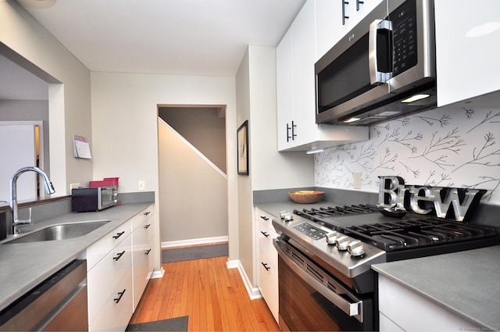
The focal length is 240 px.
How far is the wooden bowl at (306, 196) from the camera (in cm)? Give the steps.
Edge pixels: (288, 194), (324, 194)
Real span ≈ 30.3 cm
Apparent span = 324 − 288 = 36 px
Distance from the camera = focal length × real span / apparent span = 240 × 30.3 / 36 = 202.0 cm
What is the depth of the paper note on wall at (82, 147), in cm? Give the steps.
Edge pixels: (81, 136), (81, 158)
Real span ≈ 22.3 cm
Apparent span = 158 − 136 = 22 px
Distance from the camera = focal length × real span / apparent span = 240 × 22.3 / 22 = 243.3 cm
